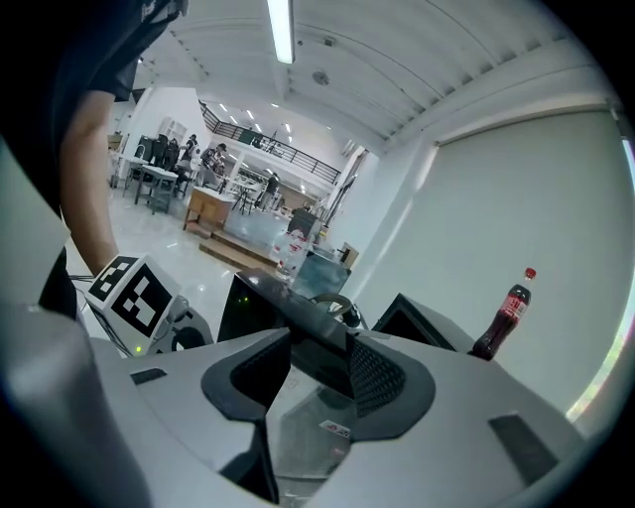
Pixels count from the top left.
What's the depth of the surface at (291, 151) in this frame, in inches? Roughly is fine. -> 224
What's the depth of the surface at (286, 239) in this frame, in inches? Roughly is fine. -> 83
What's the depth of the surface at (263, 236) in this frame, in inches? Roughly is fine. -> 113
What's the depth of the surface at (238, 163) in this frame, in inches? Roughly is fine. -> 205
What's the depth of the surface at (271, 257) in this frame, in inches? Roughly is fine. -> 87
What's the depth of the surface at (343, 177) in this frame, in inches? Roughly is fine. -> 245
